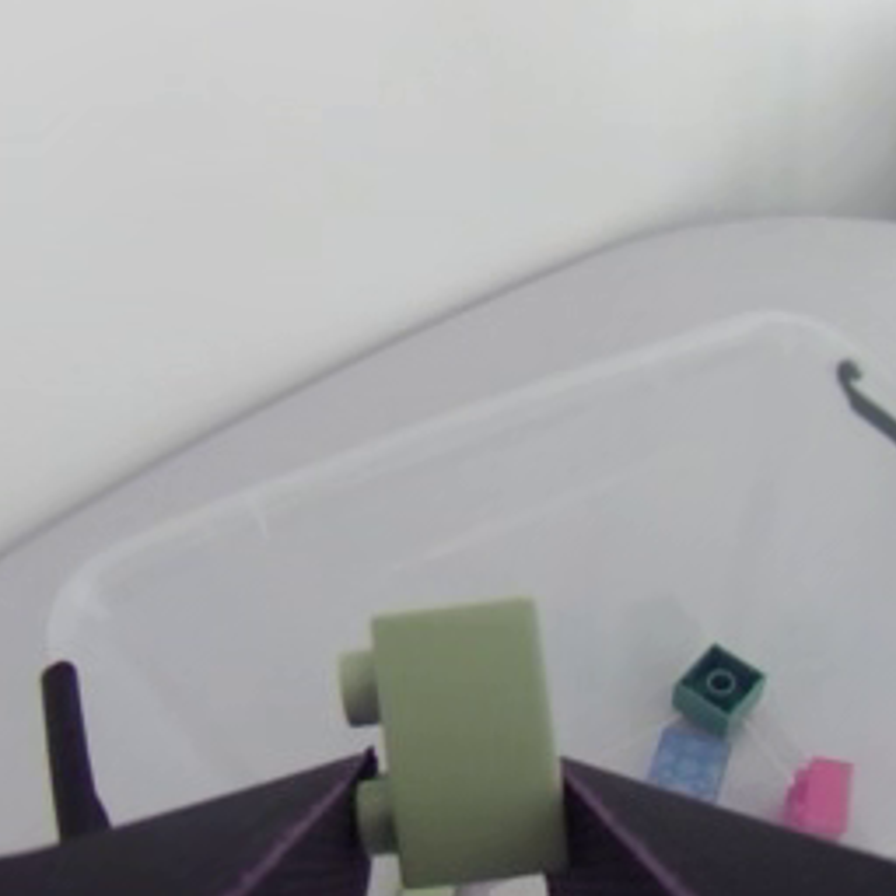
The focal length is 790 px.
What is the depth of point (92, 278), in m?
0.454
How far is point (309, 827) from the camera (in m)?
0.070
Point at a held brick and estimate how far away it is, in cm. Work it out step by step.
Location: (463, 736)
Edges: (432, 612), (471, 878)
Size in pixels = sqrt((471 - 432)^2 + (878 - 612)^2) = 269 px
Real size: about 3.3 cm
Depth = focal length * real size / size in pixels = 790 * 3.3 / 269 = 9.7 cm
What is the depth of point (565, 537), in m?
0.282
